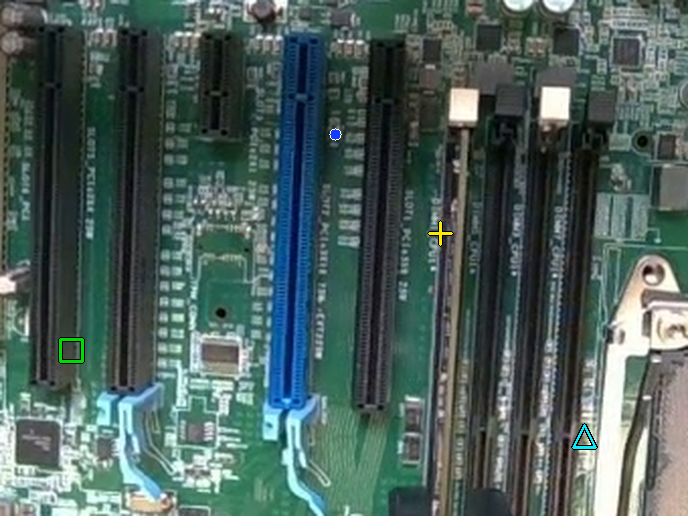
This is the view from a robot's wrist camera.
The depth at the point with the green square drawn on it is 21 cm.
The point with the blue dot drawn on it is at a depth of 20 cm.
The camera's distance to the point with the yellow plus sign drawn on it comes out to 20 cm.
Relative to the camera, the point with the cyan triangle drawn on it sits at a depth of 20 cm.
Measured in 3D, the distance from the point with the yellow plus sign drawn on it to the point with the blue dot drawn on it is 4 cm.
